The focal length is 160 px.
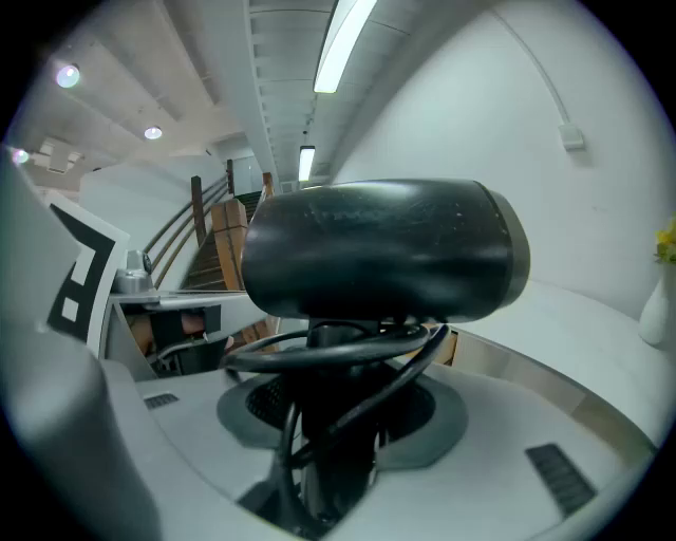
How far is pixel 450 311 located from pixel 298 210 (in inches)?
3.73

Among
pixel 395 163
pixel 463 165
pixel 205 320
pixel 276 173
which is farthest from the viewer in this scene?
pixel 276 173

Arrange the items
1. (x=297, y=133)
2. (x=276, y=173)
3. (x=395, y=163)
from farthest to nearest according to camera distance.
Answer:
1. (x=276, y=173)
2. (x=297, y=133)
3. (x=395, y=163)

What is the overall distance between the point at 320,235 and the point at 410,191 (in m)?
0.05

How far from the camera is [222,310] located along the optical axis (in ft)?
0.33

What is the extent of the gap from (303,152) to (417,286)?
2559mm

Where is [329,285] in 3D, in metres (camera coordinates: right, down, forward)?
(-0.005, 0.006, 0.075)

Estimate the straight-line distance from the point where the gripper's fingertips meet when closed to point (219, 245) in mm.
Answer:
937

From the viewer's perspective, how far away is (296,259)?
7.5 cm

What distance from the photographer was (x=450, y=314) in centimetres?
7.4

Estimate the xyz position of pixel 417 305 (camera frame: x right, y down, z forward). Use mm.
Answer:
(38, 16, 73)

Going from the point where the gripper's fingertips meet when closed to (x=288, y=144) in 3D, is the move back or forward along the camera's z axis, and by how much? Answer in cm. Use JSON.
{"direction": "forward", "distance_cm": 194.7}

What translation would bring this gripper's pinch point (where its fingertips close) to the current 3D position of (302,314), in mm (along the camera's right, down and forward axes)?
(-14, -30, -17)

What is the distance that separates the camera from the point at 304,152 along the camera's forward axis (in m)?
1.90

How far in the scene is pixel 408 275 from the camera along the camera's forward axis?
0.07 meters

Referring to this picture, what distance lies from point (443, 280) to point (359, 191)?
0.06m

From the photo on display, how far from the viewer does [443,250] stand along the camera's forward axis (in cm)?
6.0

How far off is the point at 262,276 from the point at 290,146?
3007 mm

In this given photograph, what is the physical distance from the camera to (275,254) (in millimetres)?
77

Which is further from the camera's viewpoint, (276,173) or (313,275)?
(276,173)

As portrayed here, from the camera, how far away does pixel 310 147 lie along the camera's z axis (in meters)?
1.82

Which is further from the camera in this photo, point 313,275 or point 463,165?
point 463,165

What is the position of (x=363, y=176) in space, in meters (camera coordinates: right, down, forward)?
(0.302, -1.206, 1.789)

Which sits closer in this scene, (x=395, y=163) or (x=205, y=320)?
(x=205, y=320)

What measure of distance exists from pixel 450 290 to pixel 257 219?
0.11 metres

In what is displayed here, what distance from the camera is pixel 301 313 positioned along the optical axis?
89mm

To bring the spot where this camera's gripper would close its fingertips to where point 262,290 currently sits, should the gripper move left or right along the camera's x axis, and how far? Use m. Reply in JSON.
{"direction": "left", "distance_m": 0.037}
